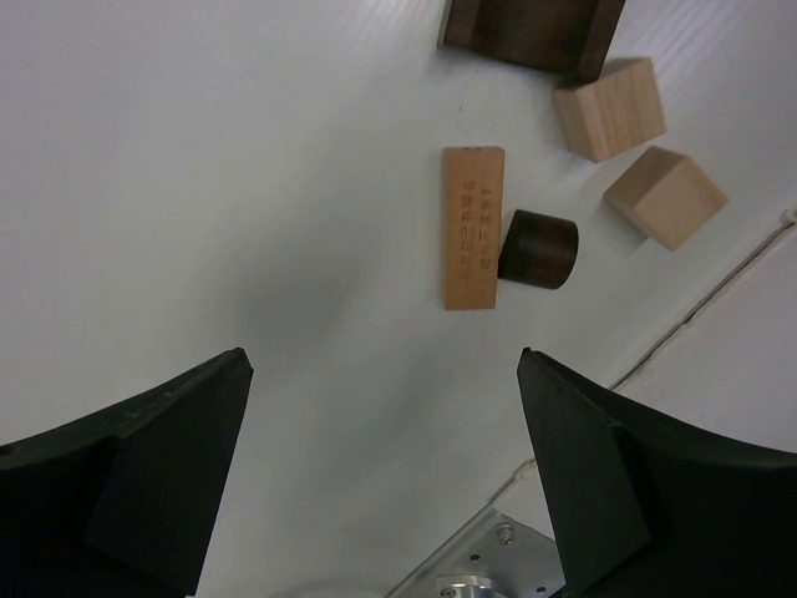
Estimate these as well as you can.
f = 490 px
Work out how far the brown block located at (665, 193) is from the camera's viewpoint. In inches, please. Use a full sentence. The range from the camera to the brown block located at (665, 193) is 7.7 in.
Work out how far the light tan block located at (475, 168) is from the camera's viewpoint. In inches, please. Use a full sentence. The range from the camera to the light tan block located at (475, 168) is 8.1 in.
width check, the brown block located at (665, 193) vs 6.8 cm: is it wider No
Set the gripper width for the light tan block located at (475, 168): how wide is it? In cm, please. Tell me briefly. The light tan block located at (475, 168) measures 2.4 cm across.
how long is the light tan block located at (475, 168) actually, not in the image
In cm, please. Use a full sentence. The length of the light tan block located at (475, 168) is about 7.4 cm.
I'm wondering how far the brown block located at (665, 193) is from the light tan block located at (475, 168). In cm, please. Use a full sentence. Between the light tan block located at (475, 168) and the brown block located at (665, 193), the distance is 7.8 cm.
